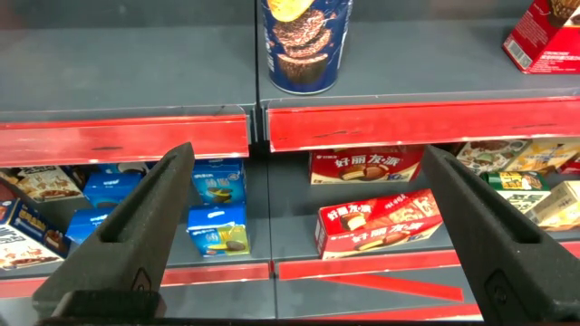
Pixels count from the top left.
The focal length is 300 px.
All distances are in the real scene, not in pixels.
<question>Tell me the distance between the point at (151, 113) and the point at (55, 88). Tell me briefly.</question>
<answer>I get 4.0 in.</answer>
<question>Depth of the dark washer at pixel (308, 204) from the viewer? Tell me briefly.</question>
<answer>I don't see a dark washer.</answer>
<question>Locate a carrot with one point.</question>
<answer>The camera can't see the carrot from here.</answer>
